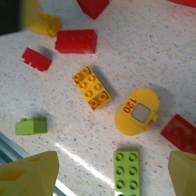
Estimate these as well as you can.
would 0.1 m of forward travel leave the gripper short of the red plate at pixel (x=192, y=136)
No
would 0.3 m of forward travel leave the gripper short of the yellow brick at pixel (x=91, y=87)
No
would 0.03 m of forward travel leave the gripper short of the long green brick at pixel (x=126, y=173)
Yes
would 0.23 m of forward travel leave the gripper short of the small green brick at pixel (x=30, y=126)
No
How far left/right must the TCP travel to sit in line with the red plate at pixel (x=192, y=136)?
Right by 0.092 m
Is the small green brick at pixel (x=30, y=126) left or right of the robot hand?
Left
